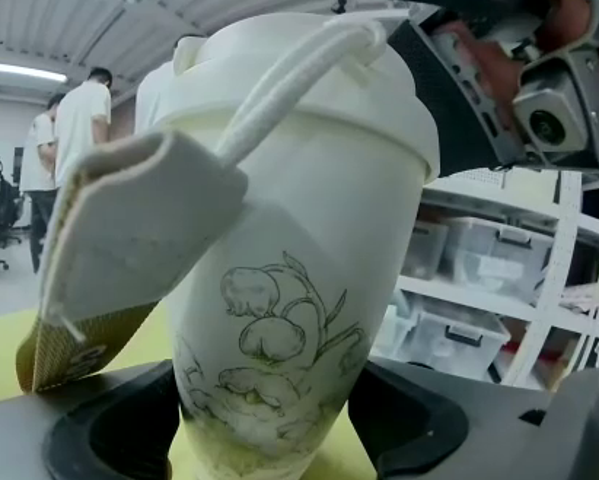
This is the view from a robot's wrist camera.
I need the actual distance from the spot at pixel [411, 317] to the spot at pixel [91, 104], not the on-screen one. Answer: around 90.0 inches
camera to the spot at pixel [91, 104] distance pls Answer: around 38.2 inches
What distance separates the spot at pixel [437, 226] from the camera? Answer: around 34.3 inches
